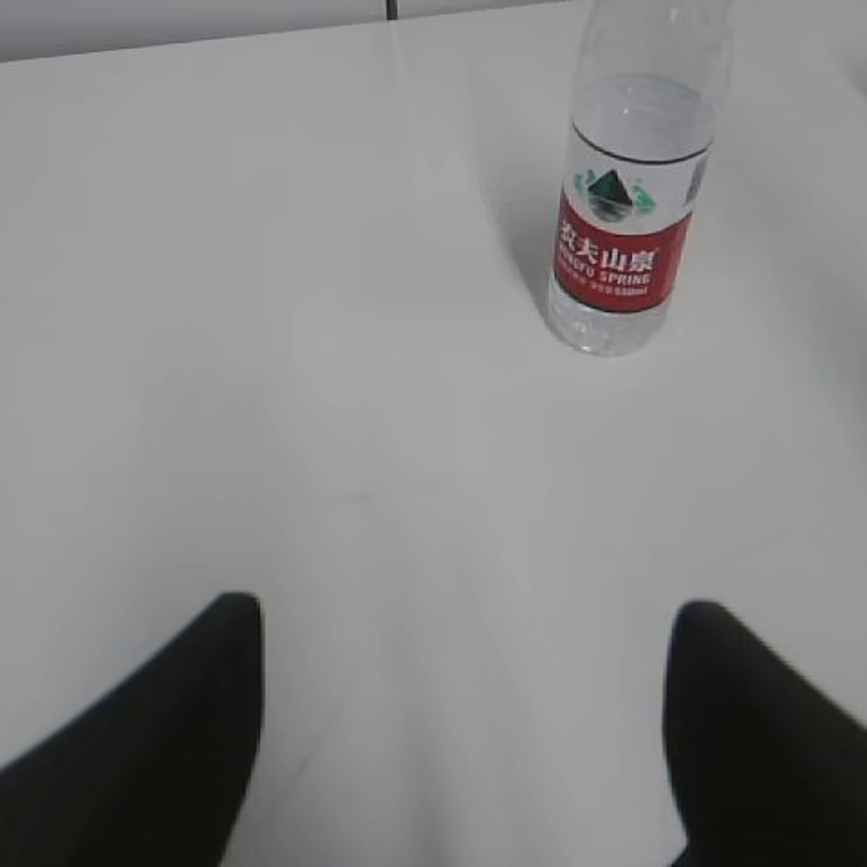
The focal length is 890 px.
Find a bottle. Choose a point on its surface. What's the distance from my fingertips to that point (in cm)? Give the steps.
Where the fingertips would meet: pixel (473, 637), depth ≈ 12.0 cm
Bottle: pixel (651, 85), depth ≈ 33.6 cm
Forward = object depth - fingertip depth = 33.6 - 12.0 = 21.6 cm
Right of the fingertips ≈ 7.1 cm
Down from the fingertips ≈ -15.1 cm
Total distance = sqrt(forward^2 + right^2 + down^2) = sqrt(21.6^2 + 7.1^2 + (-15.1)^2) = 27.3 cm
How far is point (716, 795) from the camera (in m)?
0.10
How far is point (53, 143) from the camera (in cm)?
56.4
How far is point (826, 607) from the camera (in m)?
0.36
